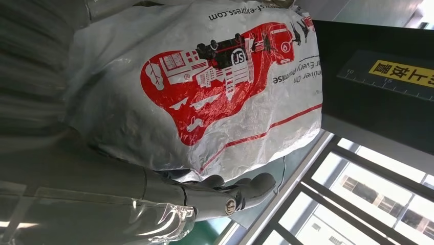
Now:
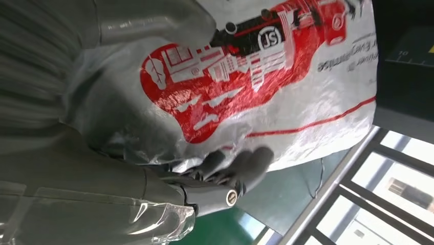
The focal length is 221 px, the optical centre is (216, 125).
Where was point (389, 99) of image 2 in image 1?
[337, 110]
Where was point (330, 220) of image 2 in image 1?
[291, 215]
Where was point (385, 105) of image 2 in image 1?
[334, 115]
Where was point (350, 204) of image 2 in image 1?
[309, 200]
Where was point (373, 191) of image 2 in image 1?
[330, 187]
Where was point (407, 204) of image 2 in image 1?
[357, 200]
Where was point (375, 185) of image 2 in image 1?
[331, 182]
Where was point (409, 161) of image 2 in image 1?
[360, 161]
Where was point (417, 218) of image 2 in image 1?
[364, 212]
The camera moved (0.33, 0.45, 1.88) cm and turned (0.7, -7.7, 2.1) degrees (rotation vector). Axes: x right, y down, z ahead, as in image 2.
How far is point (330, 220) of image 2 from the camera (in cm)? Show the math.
Same point in image 1: (291, 215)
Lens distortion: small
With the camera's turn undone = (291, 215) rotated by (-0.7, 7.7, -2.1) degrees = (330, 220)
Shift in x = 330 − 330 = 0 px, too small to triangulate
Depth by eye ≈ 229.4 cm
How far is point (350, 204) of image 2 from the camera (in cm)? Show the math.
Same point in image 1: (309, 200)
Lens distortion: small
With the camera's turn undone = (309, 200) rotated by (-0.7, 7.7, -2.1) degrees = (350, 204)
Shift in x = 350 − 350 = 0 px, too small to triangulate
Depth by eye ≈ 236.7 cm
